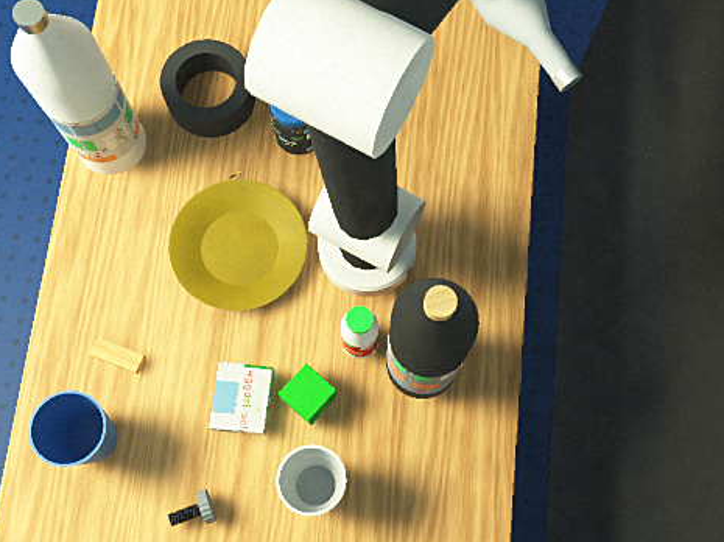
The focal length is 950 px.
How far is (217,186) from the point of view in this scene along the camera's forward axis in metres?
1.204

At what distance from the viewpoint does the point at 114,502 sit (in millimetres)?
1118

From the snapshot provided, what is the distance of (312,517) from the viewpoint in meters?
1.111

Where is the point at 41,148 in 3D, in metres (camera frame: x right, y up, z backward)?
(-0.642, 0.245, -1.953)

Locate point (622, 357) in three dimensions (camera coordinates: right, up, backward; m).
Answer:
(0.363, -0.121, -1.308)

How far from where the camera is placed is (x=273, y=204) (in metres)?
1.204

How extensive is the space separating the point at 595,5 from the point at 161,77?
1.167m

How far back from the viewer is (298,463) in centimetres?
107.9

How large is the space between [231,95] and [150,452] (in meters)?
0.448

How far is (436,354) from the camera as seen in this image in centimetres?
91.4

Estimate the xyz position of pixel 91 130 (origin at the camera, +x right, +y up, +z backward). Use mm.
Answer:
(-308, 160, -1105)

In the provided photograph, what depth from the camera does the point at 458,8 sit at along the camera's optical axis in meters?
1.295

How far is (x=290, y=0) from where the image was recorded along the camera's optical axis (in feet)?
2.073

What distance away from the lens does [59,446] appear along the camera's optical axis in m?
1.104
